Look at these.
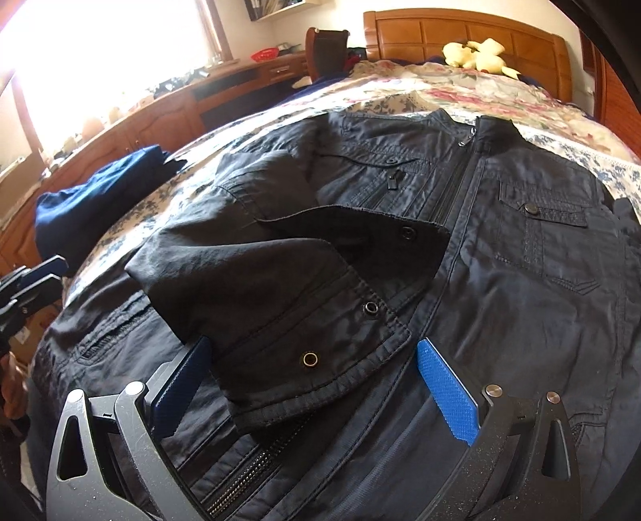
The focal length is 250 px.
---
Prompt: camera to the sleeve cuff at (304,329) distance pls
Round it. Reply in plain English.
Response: Its depth is about 0.11 meters.

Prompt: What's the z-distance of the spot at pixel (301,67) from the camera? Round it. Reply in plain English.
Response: It's 1.39 meters away.

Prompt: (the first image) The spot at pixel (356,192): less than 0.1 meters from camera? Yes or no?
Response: no

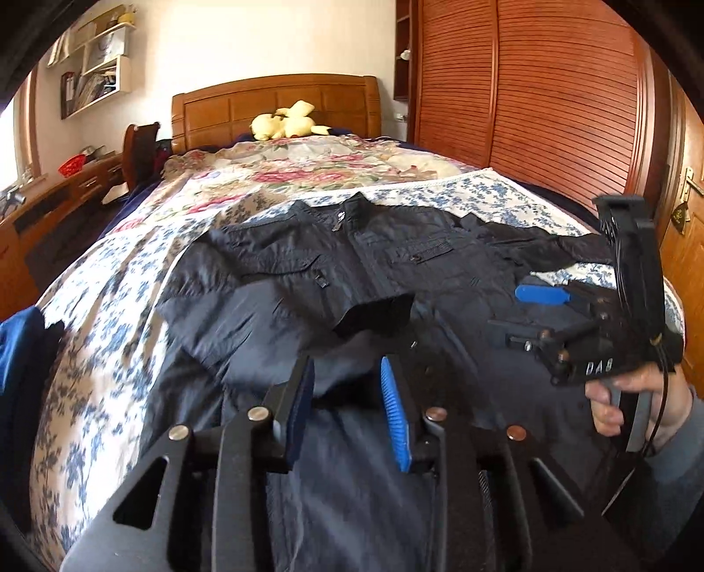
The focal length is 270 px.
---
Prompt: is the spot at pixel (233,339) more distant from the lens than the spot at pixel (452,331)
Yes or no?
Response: no

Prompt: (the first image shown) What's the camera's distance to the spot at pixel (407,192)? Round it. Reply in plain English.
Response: The camera is 0.22 meters from the spot at pixel (407,192).

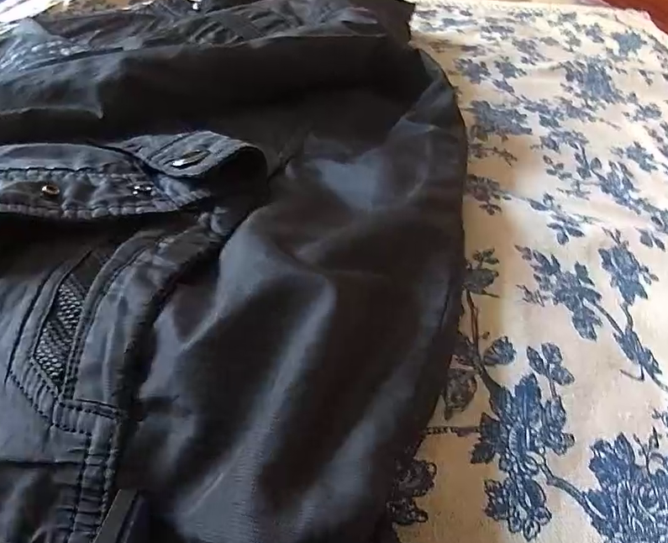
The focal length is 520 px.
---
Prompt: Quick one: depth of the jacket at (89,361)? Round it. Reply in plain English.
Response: Roughly 0.12 meters from the viewpoint.

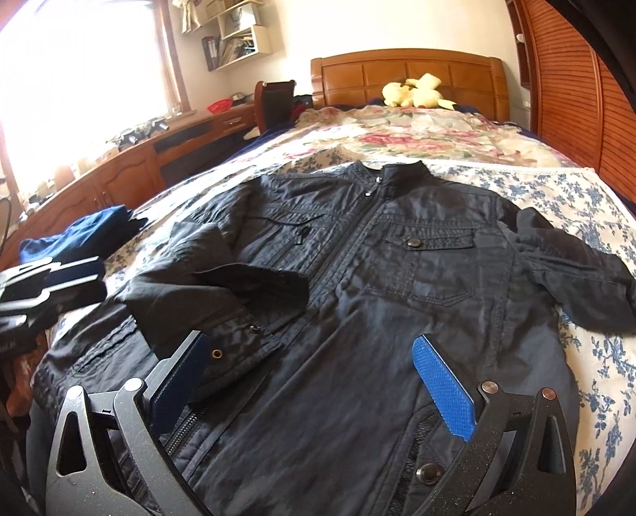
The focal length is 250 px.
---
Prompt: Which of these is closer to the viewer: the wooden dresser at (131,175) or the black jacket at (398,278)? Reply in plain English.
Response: That's the black jacket.

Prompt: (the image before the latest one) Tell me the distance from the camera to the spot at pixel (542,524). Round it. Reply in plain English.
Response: 0.11 meters or so.

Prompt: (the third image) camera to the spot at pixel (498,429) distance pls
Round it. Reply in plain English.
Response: Close to 0.13 meters.

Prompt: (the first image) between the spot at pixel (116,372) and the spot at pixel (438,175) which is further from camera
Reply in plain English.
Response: It would be the spot at pixel (438,175).

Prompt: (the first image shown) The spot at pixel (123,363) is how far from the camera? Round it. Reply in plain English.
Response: It's 0.12 meters away.

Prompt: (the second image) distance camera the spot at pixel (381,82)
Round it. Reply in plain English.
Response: It's roughly 1.60 meters from the lens.

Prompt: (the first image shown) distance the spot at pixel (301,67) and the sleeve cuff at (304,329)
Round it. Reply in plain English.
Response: About 1.98 meters, straight-line.

